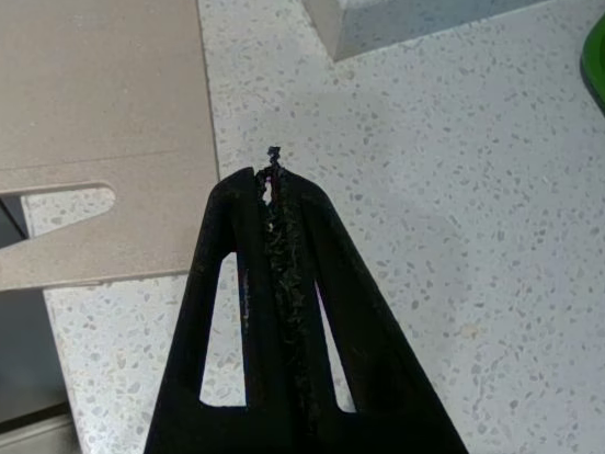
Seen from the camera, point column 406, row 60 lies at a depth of 15.3 in.
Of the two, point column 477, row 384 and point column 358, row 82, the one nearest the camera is point column 477, row 384.
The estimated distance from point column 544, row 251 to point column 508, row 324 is 1.7 in.
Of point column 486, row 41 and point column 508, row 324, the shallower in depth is point column 508, row 324.
